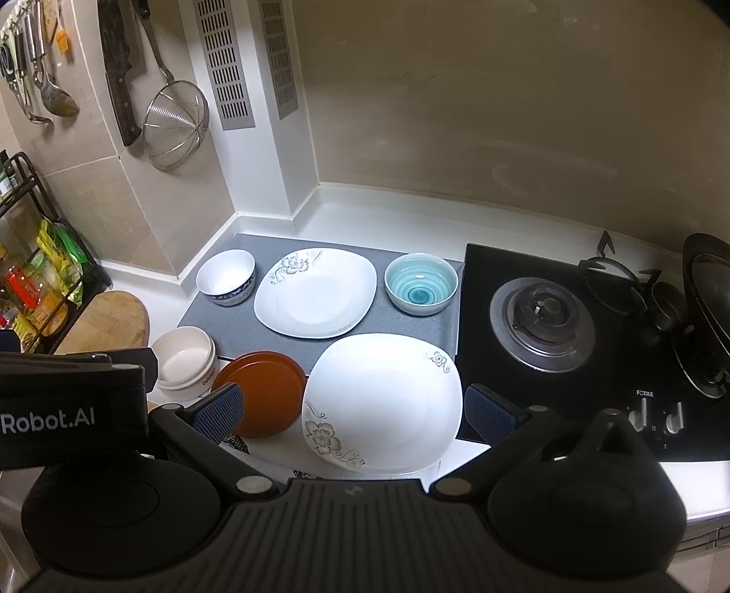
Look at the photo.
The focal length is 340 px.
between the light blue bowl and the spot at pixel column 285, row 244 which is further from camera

the spot at pixel column 285, row 244

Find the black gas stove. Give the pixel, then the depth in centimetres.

column 543, row 319, 48.9cm

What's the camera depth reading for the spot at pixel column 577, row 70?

39.1cm

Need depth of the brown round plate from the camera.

47.6cm

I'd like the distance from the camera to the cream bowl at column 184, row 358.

52.8cm

